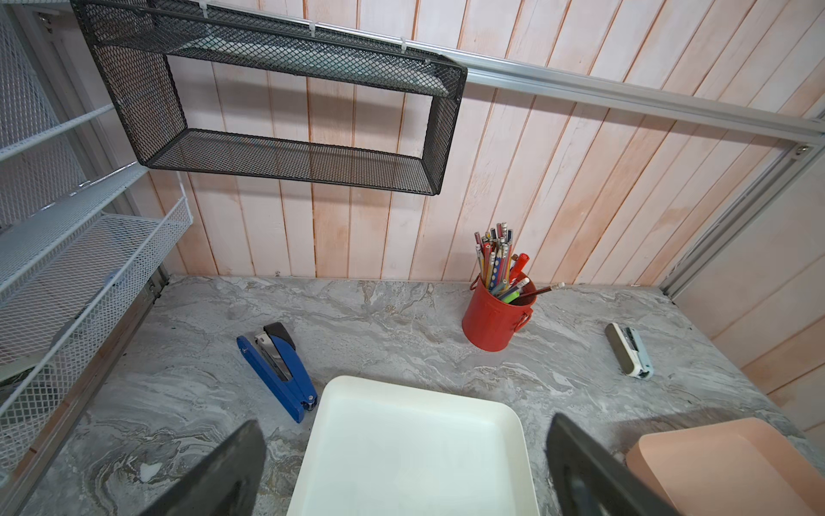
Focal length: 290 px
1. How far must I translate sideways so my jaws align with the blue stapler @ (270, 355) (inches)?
Left by 7.6 in.
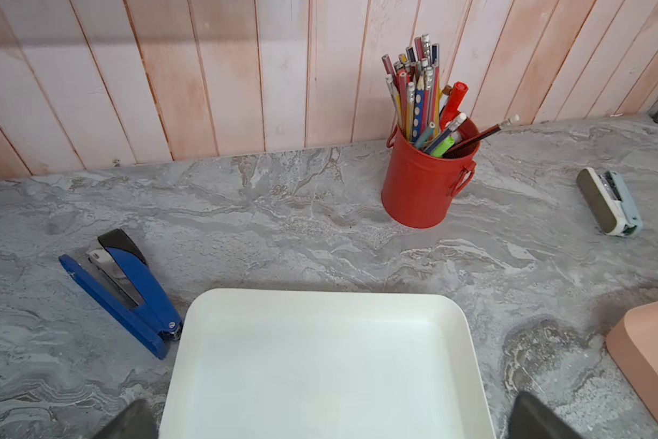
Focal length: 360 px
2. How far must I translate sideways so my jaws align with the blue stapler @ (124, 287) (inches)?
Left by 8.2 in.
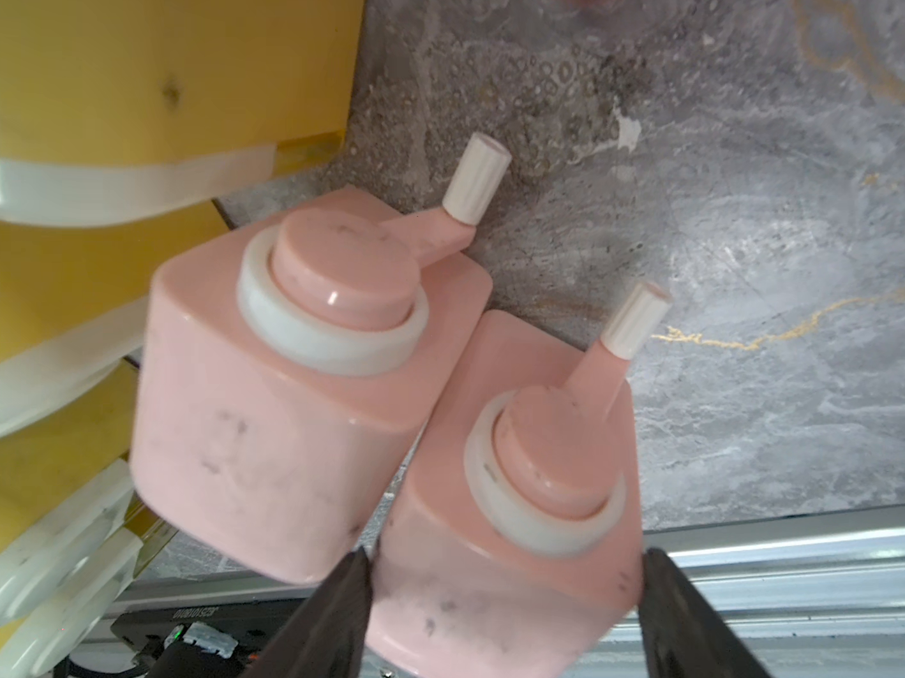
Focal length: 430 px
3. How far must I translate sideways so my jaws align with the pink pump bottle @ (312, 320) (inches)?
Left by 1.4 in.
